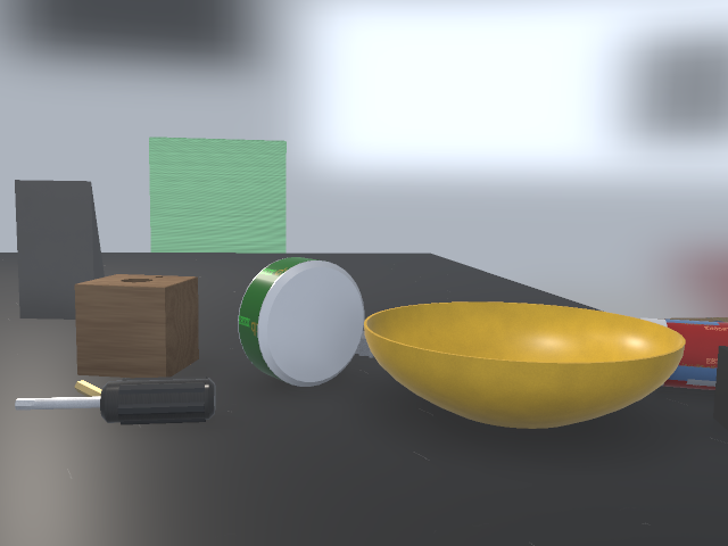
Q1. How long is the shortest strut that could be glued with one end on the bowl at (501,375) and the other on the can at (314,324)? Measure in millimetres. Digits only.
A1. 17

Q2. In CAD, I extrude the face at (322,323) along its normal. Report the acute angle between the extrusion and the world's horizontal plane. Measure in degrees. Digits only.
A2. 0

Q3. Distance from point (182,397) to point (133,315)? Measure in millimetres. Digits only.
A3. 118

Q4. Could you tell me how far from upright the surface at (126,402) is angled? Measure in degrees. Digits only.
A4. 24

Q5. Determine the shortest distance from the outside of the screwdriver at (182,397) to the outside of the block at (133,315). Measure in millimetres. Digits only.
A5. 76

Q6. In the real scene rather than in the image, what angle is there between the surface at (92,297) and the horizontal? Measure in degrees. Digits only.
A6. 90

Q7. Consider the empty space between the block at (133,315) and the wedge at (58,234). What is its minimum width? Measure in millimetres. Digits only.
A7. 162

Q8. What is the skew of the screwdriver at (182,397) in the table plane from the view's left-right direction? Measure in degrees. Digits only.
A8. 9

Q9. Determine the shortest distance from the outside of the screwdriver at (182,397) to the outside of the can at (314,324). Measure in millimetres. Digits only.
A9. 47

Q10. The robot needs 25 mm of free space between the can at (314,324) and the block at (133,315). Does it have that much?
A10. yep

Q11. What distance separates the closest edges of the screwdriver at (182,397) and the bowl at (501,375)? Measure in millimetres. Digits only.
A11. 91

